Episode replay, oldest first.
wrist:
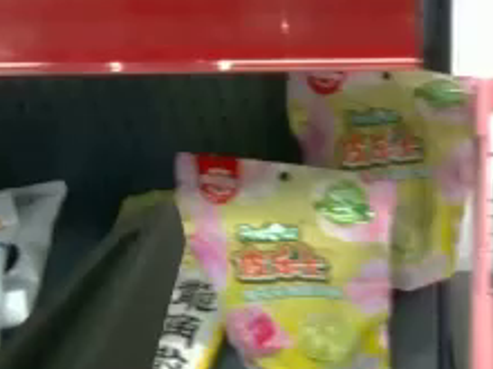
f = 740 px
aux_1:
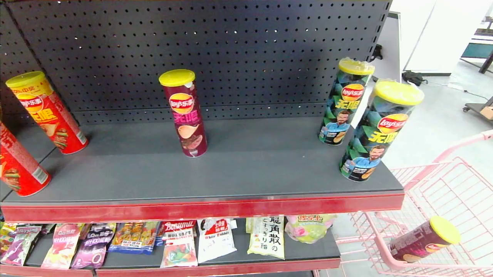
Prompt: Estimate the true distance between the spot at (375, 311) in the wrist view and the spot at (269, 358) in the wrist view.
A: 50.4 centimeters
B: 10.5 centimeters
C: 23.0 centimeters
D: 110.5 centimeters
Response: B

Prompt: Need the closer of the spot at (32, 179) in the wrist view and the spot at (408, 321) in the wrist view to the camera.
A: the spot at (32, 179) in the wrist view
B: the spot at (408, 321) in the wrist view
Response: B

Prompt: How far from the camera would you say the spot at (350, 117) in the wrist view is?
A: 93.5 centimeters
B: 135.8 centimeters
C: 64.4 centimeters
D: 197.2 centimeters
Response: C

